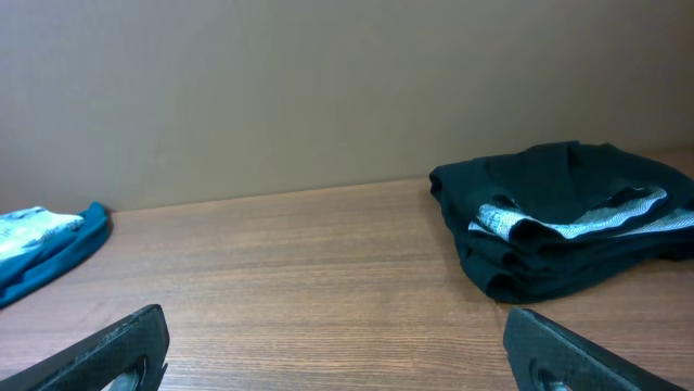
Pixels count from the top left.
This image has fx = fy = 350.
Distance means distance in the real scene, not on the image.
Between the spot at pixel 301,364 and the spot at pixel 155,33, how far is it?
About 52.8 cm apart.
Depth to the spot at pixel 228,211, please.
Around 64.2 cm.
checking depth order, the spot at pixel 301,364 or the spot at pixel 341,43 nearer the camera?
The spot at pixel 301,364 is nearer.
Quick one: depth of the spot at pixel 656,228?
Somewhere near 33.1 cm.
Depth-wise, the spot at pixel 673,243 or the spot at pixel 440,187: which comes first?
The spot at pixel 673,243 sits closer.
Work out how far the spot at pixel 155,33 is from the camera's viewpoint.
That's 54.1 cm.
